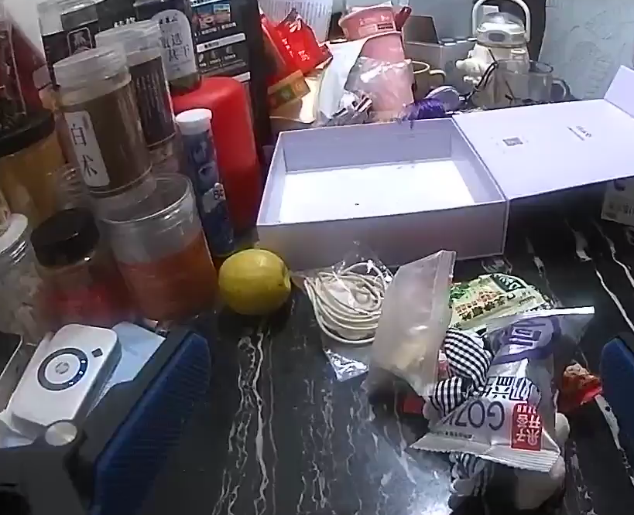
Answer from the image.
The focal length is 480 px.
### Which is nearer to us in this shot, point (182, 11) or point (34, 366)?
A: point (34, 366)
B: point (182, 11)
A

### Could you estimate how far point (525, 219) is from the camera?
A: 0.964 m
B: 0.466 m
C: 0.225 m
D: 0.109 m
B

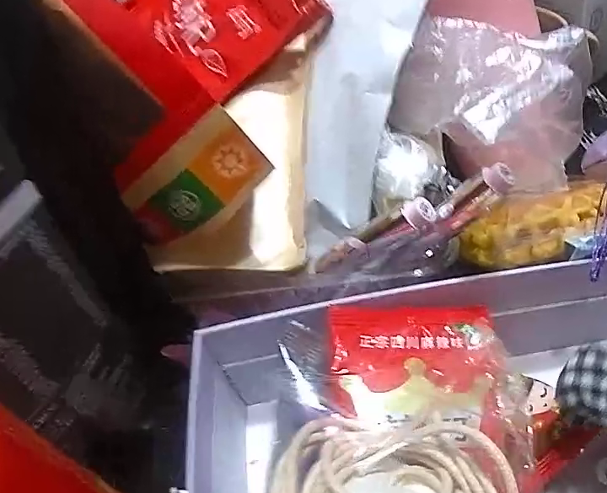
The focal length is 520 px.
### Which is nearer to us in this shot, point (186, 391) or point (299, 362)?
A: point (186, 391)
B: point (299, 362)
B

### Could you estimate how far point (104, 292) is from the camera?
A: 0.057 m
B: 0.103 m
C: 0.032 m
D: 0.186 m
D

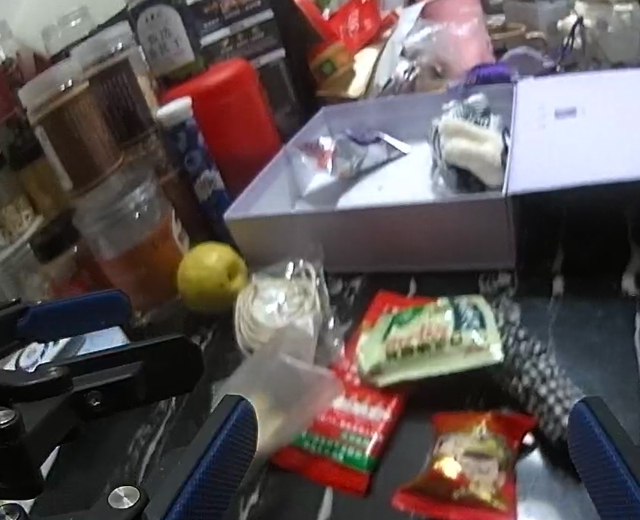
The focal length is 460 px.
### Which is nearer to us in this shot, point (403, 321) or point (602, 464)?
A: point (403, 321)
B: point (602, 464)
B

### Could you estimate how far point (634, 424) is from the camera?
A: 1.462 m
B: 0.722 m
C: 0.357 m
D: 0.176 m
D

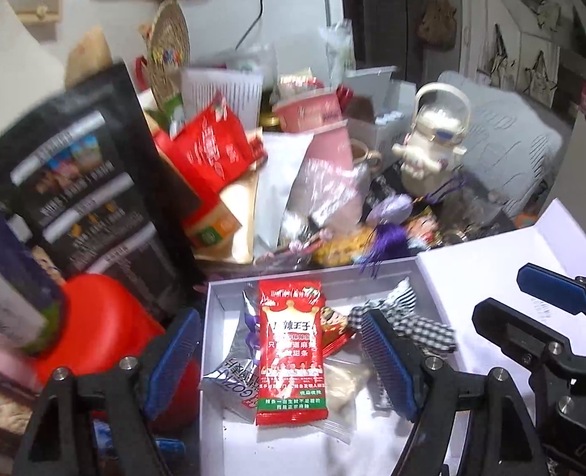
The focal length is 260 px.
### Which is nearer to us in this shot, point (164, 194) or point (199, 308)?
A: point (164, 194)
B: point (199, 308)
A

### Could you estimate how far point (493, 278) is from the camera?
A: 0.325 m
B: 0.757 m
C: 0.496 m
D: 0.213 m
D

